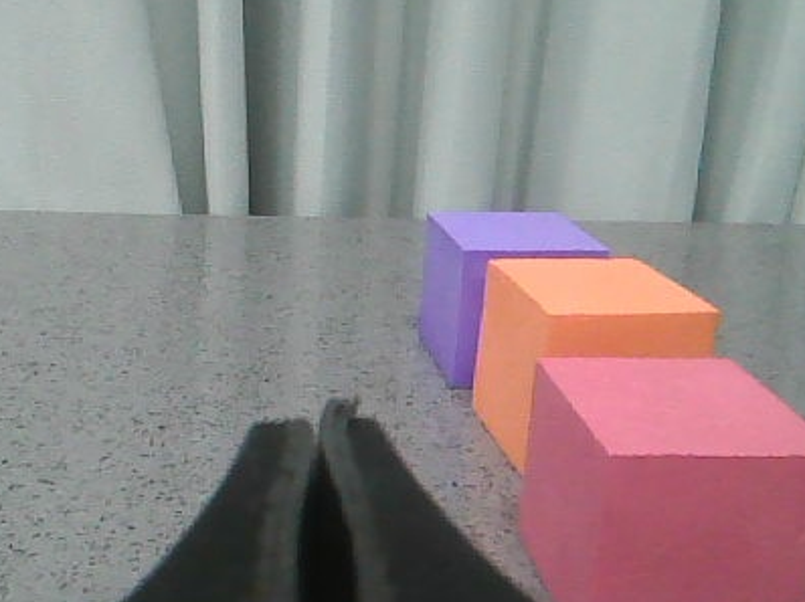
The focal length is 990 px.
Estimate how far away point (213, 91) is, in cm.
63.2
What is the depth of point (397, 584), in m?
0.08
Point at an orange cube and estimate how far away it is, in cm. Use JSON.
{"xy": [573, 306], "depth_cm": 32.6}
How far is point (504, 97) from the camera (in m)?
0.66
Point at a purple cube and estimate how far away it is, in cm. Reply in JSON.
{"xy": [464, 239], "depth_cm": 40.7}
